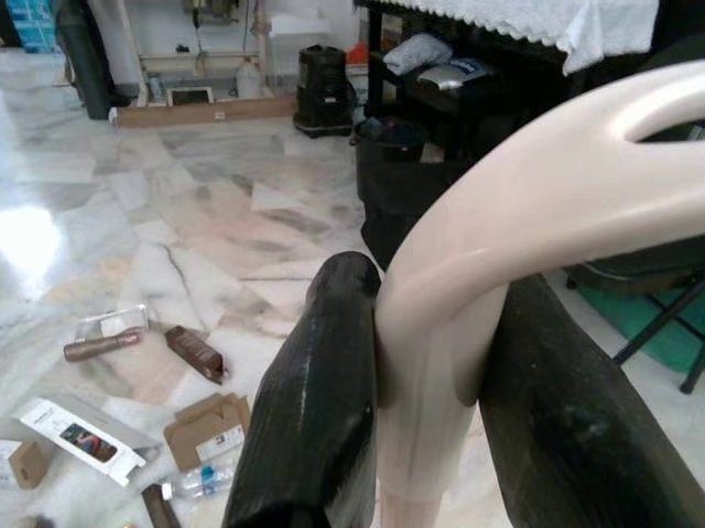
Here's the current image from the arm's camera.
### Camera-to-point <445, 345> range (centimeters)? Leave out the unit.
6.8

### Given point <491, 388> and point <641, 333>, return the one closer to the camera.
point <491, 388>

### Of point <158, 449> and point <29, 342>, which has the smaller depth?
point <158, 449>

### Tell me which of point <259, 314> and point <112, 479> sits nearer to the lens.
point <112, 479>

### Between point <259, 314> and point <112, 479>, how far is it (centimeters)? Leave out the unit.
48.7

